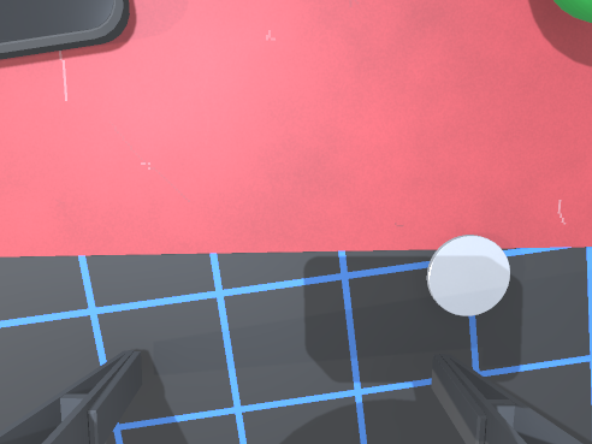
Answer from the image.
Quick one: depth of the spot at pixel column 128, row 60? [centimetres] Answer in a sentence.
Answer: In camera coordinates, the spot at pixel column 128, row 60 has a depth of 11 centimetres.
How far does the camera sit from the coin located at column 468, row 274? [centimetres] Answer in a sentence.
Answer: The coin located at column 468, row 274 has a depth from the camera of 13 centimetres.
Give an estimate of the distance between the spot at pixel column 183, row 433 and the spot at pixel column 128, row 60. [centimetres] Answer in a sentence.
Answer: The distance separating the spot at pixel column 183, row 433 and the spot at pixel column 128, row 60 is roughly 12 centimetres.
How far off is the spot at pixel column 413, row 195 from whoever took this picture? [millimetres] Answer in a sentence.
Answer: The camera sees the spot at pixel column 413, row 195 at a depth of 124 millimetres.
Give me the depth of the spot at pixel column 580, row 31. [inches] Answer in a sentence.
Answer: Relative to the camera, the spot at pixel column 580, row 31 sits at a depth of 5 inches.
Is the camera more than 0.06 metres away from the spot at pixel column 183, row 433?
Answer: Yes.
